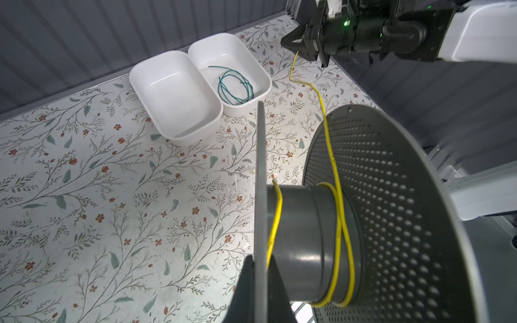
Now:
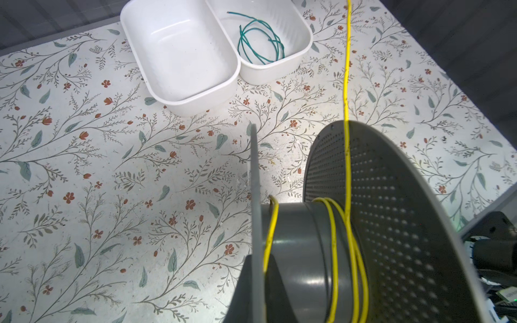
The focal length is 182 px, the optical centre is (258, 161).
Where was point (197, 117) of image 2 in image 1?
[193, 145]
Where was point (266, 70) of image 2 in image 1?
[242, 107]
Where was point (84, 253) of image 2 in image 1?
[118, 257]
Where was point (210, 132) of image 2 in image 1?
[204, 156]
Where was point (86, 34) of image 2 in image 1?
[95, 89]
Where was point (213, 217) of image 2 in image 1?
[214, 217]
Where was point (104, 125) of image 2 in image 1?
[120, 159]
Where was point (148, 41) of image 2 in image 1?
[148, 91]
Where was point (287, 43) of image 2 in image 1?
[254, 84]
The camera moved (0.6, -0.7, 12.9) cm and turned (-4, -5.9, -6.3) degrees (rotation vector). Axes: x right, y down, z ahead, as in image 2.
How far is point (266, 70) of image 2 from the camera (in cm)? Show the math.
Match in image 1: (242, 107)
Lens distortion: small, but non-square pixels can throw off triangulation
Depth ≈ 33.6 cm
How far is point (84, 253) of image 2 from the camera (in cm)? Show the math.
Match in image 1: (118, 257)
Lens distortion: small, but non-square pixels can throw off triangulation
Depth ≈ 28.0 cm
